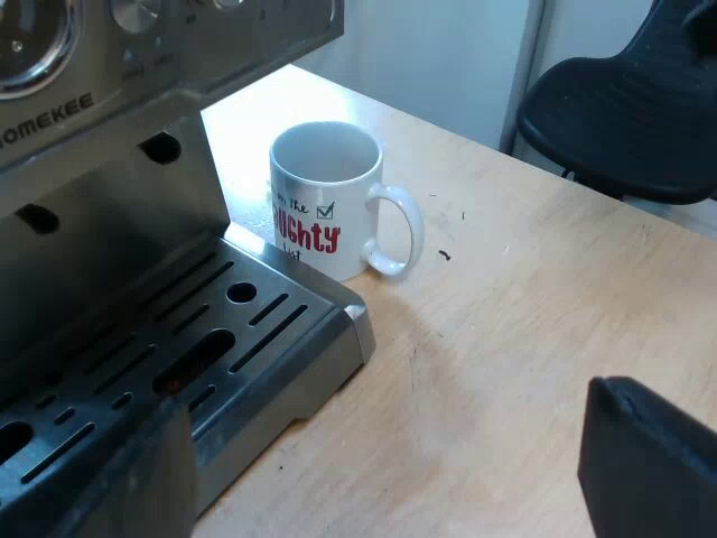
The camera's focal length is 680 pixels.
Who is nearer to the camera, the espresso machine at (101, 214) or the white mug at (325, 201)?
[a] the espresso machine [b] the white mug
a
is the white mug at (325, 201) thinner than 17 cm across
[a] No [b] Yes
b
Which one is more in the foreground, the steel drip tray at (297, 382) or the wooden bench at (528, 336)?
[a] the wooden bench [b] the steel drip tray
b
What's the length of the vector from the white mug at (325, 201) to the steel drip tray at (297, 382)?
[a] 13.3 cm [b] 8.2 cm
a
